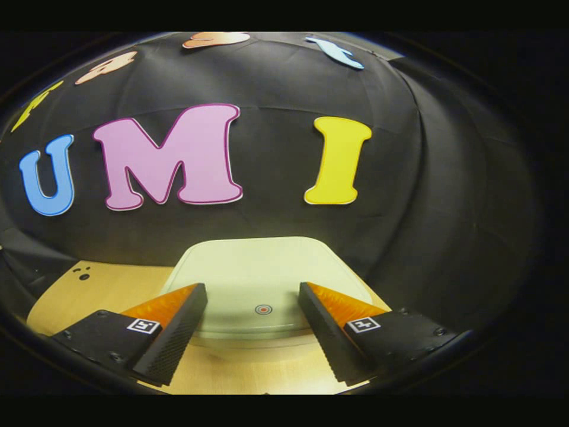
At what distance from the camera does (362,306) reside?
0.10m

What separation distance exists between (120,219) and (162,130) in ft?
1.00

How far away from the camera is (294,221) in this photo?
0.54m

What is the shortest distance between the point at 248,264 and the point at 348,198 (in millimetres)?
423

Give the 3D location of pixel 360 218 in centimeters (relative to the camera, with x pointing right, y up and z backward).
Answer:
(26.8, -1.8, -62.2)

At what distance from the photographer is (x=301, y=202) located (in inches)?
20.08

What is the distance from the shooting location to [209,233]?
0.48 m

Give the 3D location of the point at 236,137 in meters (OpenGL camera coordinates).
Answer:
(-0.096, 0.187, -0.362)

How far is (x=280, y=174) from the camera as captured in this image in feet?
1.46

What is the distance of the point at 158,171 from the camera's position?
0.34 meters

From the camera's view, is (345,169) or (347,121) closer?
(347,121)

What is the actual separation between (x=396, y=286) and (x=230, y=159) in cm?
89.7

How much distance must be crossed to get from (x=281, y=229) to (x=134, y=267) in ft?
2.00

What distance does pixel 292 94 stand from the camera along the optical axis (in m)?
0.34

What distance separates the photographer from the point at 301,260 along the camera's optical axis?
0.25 m

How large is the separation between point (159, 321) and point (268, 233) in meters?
0.47

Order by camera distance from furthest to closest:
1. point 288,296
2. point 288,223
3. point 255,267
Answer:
point 288,223
point 255,267
point 288,296

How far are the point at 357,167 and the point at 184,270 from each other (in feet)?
1.66

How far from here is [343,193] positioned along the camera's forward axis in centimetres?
53.6

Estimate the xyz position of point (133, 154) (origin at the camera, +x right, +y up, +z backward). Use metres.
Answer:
(-0.327, 0.157, -0.294)

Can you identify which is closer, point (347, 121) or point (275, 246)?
point (275, 246)

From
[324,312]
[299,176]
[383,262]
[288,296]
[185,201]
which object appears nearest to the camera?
[324,312]

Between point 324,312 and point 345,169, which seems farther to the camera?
point 345,169
